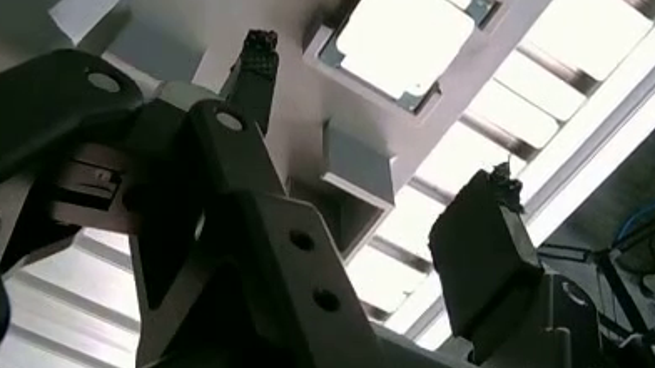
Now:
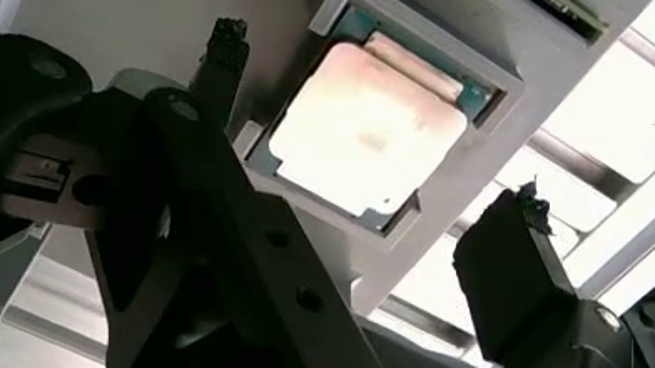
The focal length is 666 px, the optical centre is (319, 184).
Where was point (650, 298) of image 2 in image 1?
[649, 269]
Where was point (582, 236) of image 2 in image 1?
[561, 124]
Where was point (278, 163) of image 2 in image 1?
[342, 57]
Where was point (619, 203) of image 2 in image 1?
[587, 97]
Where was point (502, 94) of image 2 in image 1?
[498, 4]
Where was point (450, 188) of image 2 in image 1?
[462, 79]
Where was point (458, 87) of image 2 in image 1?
[468, 0]
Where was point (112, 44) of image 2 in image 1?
out of view
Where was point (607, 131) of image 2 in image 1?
[576, 39]
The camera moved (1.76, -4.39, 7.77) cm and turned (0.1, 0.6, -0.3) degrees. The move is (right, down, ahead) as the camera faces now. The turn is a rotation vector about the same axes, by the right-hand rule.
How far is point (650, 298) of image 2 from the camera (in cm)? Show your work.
In image 1: (649, 269)
Lens distortion: small
With the camera's turn undone = (649, 269) rotated by (-0.1, -0.6, 0.3) degrees = (640, 271)
Shift in y = 271 - 298 = -27 px
Pixels from centre = 271 - 184 = 87 px
Depth = (focal length * move down - pixels from centre * move ahead) / shift = (666 * (-4.39) - 87 * 7.77) / (-27) = (-2923.74 - 675.99) / (-27) = -3599.73 / (-27) = 133.3 cm
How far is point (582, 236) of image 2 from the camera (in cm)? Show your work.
In image 1: (561, 124)
Lens distortion: small
With the camera's turn undone = (561, 124) rotated by (-0.1, -0.6, 0.3) degrees = (553, 127)
Shift in y = 127 - 236 = -109 px
Pixels from centre = 127 - 184 = -57 px
Depth = (focal length * move down - pixels from centre * move ahead) / shift = (666 * (-4.39) - (-57) * 7.77) / (-109) = (-2923.74 - (-442.89)) / (-109) = -2480.85 / (-109) = 22.8 cm
